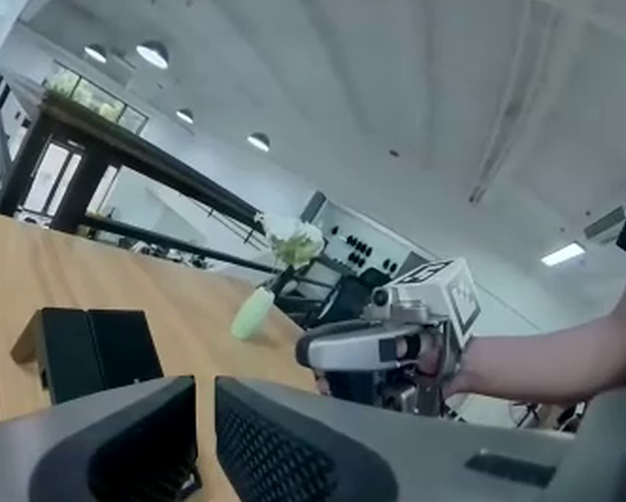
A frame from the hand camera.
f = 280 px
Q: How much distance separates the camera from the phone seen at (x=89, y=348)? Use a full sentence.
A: The camera is separated from the phone seen at (x=89, y=348) by 17.7cm.
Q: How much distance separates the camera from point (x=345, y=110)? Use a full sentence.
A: The camera is separated from point (x=345, y=110) by 490.8cm.
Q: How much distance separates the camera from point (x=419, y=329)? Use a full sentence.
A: The camera is separated from point (x=419, y=329) by 26.6cm.
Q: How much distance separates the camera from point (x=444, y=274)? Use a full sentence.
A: The camera is separated from point (x=444, y=274) by 28.9cm.
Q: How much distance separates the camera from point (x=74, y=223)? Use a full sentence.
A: The camera is separated from point (x=74, y=223) by 49.7cm.
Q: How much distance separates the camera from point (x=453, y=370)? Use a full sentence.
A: The camera is separated from point (x=453, y=370) by 26.0cm.
